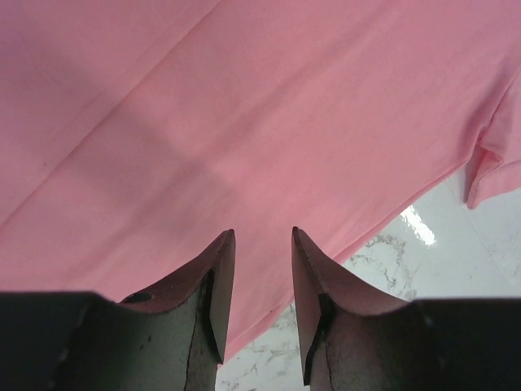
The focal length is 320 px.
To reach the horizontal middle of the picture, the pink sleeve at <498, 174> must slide left.
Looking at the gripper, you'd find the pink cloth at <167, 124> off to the left in this shot.
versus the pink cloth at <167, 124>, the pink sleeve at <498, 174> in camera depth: farther
